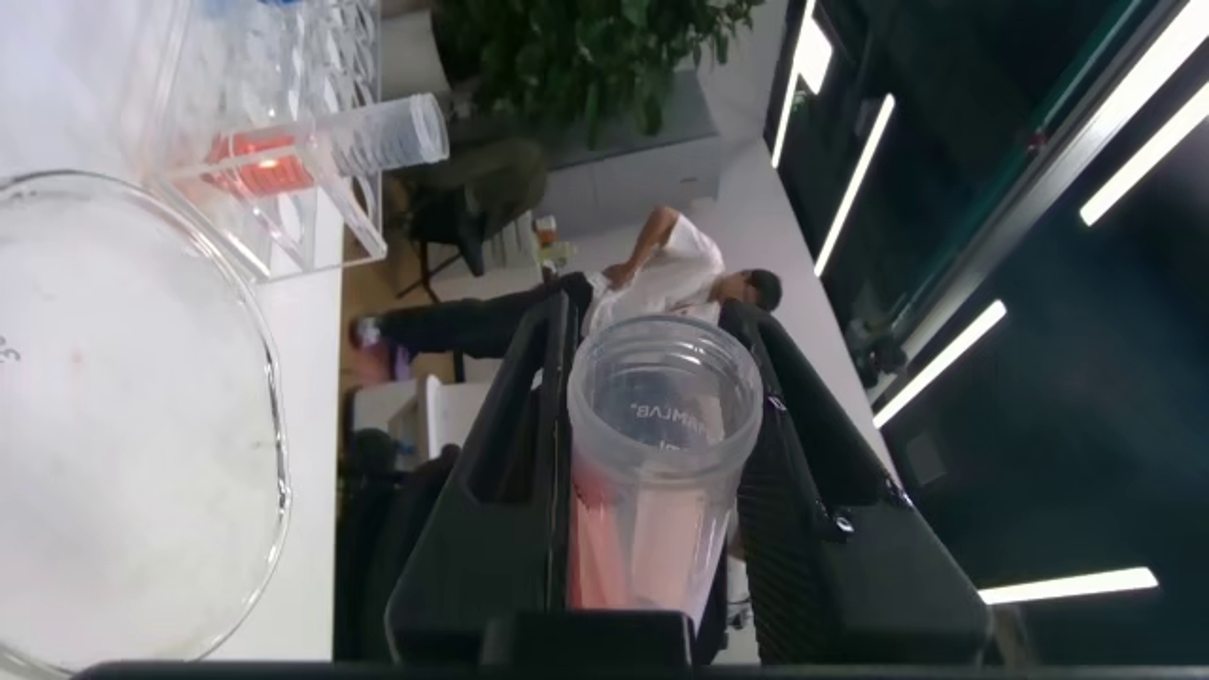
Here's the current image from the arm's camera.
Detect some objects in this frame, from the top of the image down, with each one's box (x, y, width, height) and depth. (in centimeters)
green potted plant: [433, 0, 330, 145], 260.6 cm
ceiling light: [1079, 83, 130, 144], 272.9 cm
glass petri dish: [0, 172, 291, 504], 22.5 cm
black office chair: [397, 191, 107, 111], 263.8 cm
ceiling light: [873, 300, 134, 129], 400.4 cm
ceiling light: [979, 567, 179, 37], 333.3 cm

